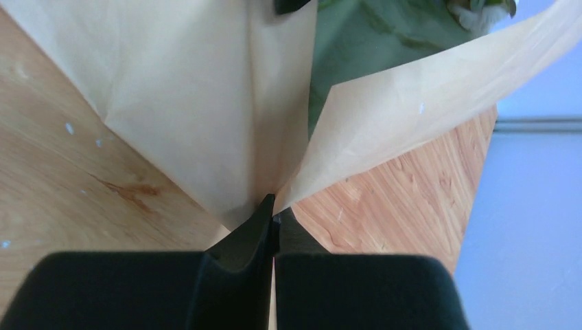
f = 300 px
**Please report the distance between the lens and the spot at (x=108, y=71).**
0.120 m.

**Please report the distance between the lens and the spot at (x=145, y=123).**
0.131 m.

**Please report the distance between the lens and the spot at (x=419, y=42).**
0.271 m.

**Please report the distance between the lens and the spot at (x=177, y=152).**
0.143 m.

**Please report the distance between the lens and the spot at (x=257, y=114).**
0.169 m.

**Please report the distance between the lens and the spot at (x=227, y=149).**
0.160 m.

